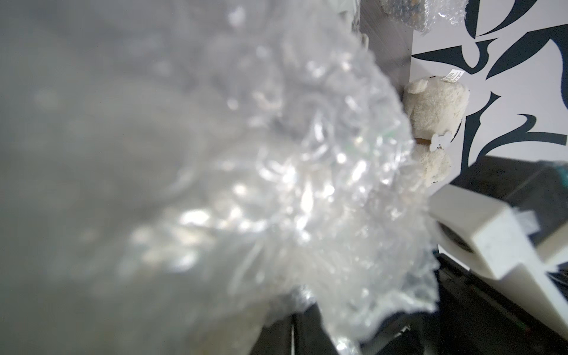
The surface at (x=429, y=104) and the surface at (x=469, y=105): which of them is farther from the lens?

the surface at (x=469, y=105)

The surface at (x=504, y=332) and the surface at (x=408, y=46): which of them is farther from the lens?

the surface at (x=408, y=46)

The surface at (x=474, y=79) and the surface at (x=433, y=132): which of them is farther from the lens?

the surface at (x=474, y=79)

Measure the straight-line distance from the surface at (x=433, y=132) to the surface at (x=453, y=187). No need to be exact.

16 in

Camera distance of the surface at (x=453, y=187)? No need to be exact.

4 in

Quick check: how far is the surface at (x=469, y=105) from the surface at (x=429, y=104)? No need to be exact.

8 in

